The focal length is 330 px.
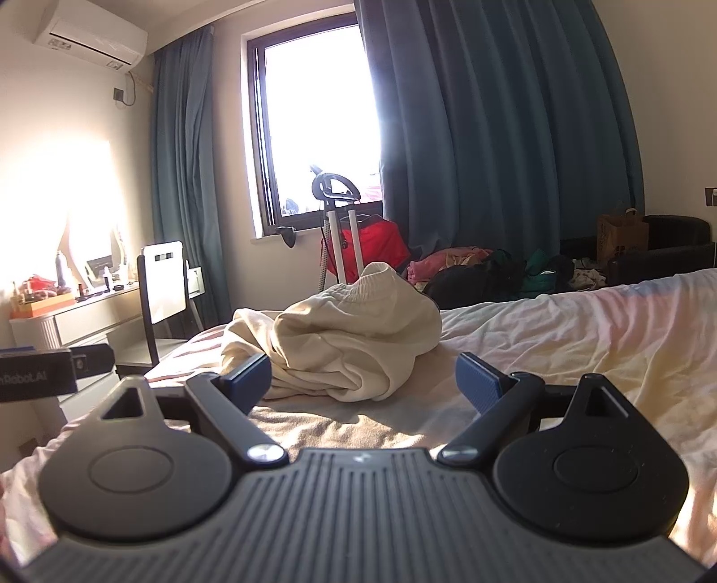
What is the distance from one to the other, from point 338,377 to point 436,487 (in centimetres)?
42.0

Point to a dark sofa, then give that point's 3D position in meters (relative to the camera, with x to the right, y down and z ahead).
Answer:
(649, 251), at (1.094, -0.101, 0.933)

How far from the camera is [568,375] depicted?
16.17 inches

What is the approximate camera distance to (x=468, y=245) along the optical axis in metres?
1.668

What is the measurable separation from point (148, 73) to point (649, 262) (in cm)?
304.4

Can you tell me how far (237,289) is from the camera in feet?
6.514

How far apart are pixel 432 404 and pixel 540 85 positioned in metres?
1.826

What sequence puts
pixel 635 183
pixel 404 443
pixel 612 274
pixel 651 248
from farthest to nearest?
pixel 635 183 → pixel 651 248 → pixel 612 274 → pixel 404 443

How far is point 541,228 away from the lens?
158.1 cm

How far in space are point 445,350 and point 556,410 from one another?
50.8 centimetres

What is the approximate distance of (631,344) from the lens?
1.385 feet

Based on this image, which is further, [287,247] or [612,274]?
[287,247]

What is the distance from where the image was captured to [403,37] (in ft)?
4.864

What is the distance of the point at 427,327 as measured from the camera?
0.573m

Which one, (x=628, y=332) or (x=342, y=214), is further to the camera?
(x=342, y=214)

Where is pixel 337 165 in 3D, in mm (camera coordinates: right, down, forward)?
(-163, -666, 1890)

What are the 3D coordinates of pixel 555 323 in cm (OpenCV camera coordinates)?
(37.2, 8.8, 57.5)

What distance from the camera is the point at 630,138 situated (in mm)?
1363
